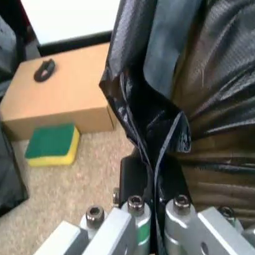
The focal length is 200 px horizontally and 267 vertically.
> What's the end-to-end length of the green-yellow sponge located at (x=53, y=143) (m)?
Approx. 0.117 meters.
